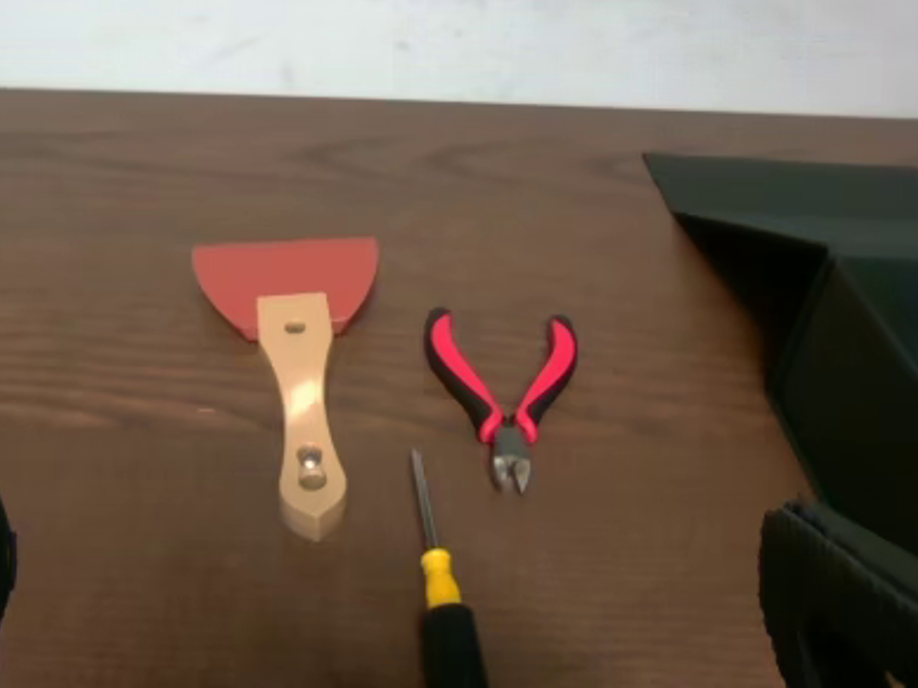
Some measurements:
fingertip-nearest of the wooden handle at (294,313), the screwdriver at (450,644)	The screwdriver.
